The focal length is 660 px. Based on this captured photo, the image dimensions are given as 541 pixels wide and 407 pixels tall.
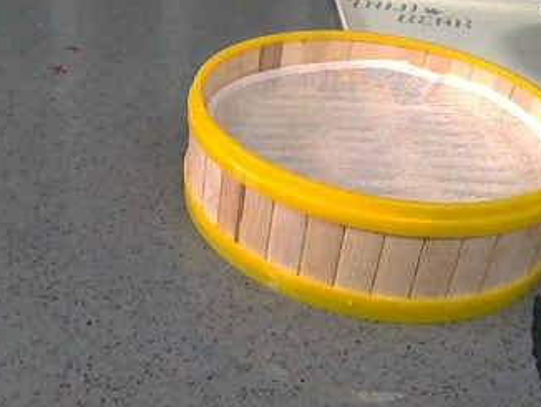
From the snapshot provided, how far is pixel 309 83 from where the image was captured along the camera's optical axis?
18.34 inches

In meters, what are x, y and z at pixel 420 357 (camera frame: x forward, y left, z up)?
(0.310, -0.066, -0.069)

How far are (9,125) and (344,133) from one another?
229 mm

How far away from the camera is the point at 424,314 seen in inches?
12.78

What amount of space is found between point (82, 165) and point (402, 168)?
0.643 feet

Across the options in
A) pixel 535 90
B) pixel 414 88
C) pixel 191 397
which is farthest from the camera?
pixel 414 88

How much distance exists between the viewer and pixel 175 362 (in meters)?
0.29

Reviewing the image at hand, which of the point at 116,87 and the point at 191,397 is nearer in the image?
the point at 191,397

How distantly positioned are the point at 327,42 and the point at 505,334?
0.766 feet

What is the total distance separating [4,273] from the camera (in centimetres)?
32.1

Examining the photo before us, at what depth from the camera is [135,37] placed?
61.0 cm

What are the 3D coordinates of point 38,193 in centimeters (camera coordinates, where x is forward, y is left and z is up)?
(38.0, 13.7, 0.6)

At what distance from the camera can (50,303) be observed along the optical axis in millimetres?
307

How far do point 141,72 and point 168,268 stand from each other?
255 millimetres

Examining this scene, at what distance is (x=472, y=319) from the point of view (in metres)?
0.34

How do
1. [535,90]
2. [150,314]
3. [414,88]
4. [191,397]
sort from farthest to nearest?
[414,88] > [535,90] > [150,314] > [191,397]

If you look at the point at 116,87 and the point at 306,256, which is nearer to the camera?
the point at 306,256

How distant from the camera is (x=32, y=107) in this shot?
1.538 ft

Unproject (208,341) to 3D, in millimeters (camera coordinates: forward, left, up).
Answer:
(301, 29, -62)

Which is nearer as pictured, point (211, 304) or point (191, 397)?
point (191, 397)

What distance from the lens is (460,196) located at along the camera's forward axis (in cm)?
37.7

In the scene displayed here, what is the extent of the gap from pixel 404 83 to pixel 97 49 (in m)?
0.27

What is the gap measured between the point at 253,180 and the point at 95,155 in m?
0.15
